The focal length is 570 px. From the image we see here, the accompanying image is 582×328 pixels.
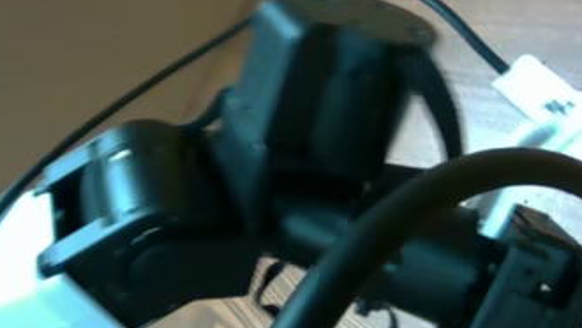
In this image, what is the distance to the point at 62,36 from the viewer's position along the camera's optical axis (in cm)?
82.6

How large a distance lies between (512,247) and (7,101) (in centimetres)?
78.1

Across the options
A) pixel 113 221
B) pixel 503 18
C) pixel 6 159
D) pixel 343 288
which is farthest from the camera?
pixel 6 159

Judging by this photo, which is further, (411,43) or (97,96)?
(97,96)

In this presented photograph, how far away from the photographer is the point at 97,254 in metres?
0.21

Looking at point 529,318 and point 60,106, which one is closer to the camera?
point 529,318

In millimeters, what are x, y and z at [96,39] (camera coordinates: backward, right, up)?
(-854, -299, 190)

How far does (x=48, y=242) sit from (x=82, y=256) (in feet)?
0.06

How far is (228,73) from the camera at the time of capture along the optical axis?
36.12 inches

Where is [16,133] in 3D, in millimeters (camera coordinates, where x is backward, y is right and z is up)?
(-828, -416, 47)

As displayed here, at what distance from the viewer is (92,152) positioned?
0.24 meters

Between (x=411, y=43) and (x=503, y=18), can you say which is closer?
(x=411, y=43)

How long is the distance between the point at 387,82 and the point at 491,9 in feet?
1.47

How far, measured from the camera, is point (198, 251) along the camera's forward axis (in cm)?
22.0

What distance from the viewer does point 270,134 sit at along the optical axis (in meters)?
0.22

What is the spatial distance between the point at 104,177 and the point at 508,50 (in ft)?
1.54

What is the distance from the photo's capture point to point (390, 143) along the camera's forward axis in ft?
0.80

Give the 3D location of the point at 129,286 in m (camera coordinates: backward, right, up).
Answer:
(-0.220, -0.064, -0.049)

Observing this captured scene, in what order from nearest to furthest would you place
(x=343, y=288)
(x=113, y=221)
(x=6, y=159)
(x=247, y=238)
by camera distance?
(x=343, y=288) → (x=113, y=221) → (x=247, y=238) → (x=6, y=159)

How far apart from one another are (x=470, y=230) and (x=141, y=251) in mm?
134

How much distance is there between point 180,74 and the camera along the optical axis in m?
0.94

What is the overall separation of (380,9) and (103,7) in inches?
27.91

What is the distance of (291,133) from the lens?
0.23 m
